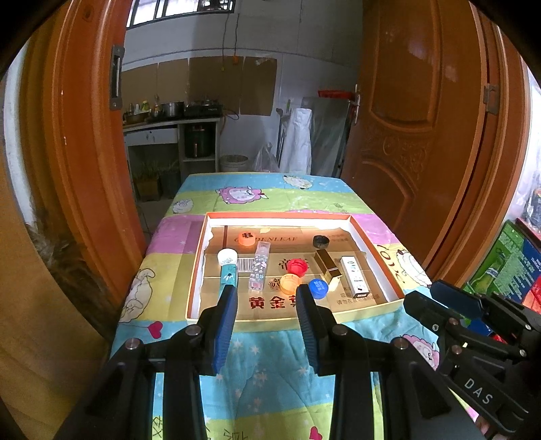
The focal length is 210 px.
1. Looking at this photo, what's the depth of the white cap at (228, 257)?
~31 centimetres
2. Looking at this photo, what's the depth of the white box at (354, 276)?
~30 centimetres
3. Looking at this photo, what's the depth of the colourful cartoon cloth at (271, 366)?
~20 centimetres
4. Looking at this photo, what's the depth of the surface at (230, 165)?
~184 centimetres
5. Looking at this photo, what's the depth of the kitchen counter at (169, 122)?
~135 centimetres
6. Looking at this photo, what's the depth of the gold box at (327, 266)?
~31 centimetres
7. Between the surface at (360, 127) and the black cap at (320, 241), which is nearer the lens?
the black cap at (320, 241)
8. Who's closer to the camera, the shallow cardboard tray at (385, 267) or the surface at (206, 208)?
the shallow cardboard tray at (385, 267)
